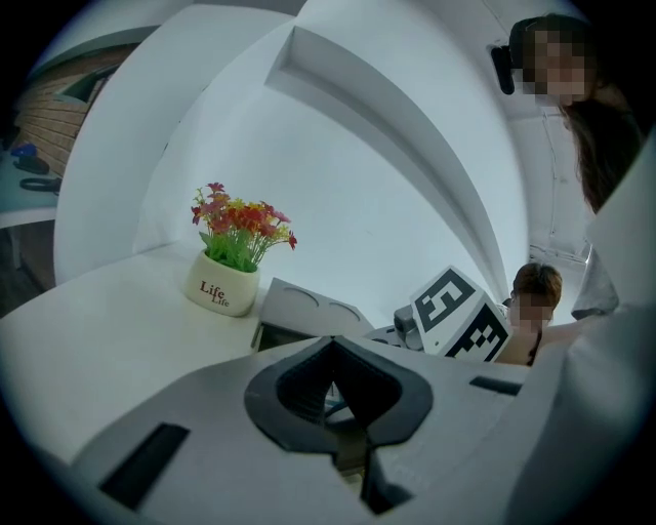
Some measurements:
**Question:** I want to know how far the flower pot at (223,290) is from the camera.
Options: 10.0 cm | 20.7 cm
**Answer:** 20.7 cm

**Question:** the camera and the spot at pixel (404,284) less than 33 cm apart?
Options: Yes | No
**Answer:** No

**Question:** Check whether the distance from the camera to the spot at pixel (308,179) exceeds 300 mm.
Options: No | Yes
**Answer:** Yes

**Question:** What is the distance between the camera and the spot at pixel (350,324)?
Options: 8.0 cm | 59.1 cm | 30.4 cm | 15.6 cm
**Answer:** 30.4 cm

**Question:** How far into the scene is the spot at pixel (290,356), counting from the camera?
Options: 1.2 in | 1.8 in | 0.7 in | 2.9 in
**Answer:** 2.9 in

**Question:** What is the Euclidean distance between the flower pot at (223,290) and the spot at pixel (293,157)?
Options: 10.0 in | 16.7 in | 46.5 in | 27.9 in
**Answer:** 16.7 in

